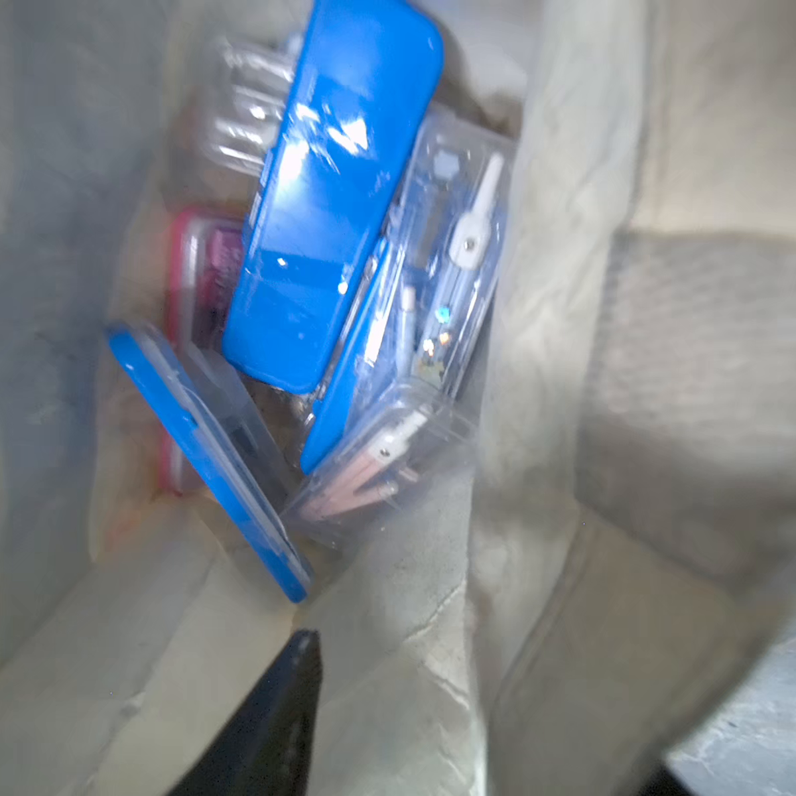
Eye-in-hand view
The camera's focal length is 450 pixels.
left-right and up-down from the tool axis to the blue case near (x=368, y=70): left by 2.3 centimeters, then up by 11.1 centimeters
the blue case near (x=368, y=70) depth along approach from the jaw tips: 10.0 centimeters
